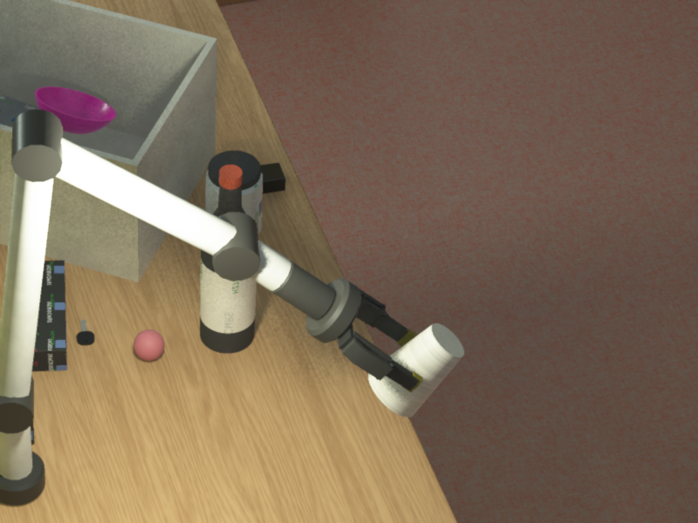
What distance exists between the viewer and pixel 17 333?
3049mm

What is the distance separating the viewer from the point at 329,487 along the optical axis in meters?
3.295

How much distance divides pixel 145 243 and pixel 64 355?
0.227m

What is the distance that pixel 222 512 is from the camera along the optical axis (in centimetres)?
325.5

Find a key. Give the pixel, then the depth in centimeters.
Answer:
(85, 336), 347.0 centimeters

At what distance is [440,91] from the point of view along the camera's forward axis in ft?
17.152

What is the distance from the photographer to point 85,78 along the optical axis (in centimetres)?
374.0

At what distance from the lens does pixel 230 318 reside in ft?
11.211

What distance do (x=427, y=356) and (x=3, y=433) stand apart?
0.545 m

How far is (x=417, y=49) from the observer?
532.7 cm

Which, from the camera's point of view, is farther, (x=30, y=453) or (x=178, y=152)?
(x=178, y=152)

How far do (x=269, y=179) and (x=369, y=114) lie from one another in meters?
1.493

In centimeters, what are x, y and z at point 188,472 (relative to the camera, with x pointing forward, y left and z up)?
(330.3, 21.2, -27.7)

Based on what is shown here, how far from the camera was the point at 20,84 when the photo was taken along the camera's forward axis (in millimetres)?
3792

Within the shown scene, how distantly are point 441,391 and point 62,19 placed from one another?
124.8cm

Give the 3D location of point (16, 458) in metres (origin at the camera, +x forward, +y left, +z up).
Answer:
(3.205, 0.425, -0.252)

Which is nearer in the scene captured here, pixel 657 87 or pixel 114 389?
pixel 114 389

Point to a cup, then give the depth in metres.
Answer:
(425, 362), 3.142 metres

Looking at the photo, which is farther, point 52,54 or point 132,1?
point 132,1
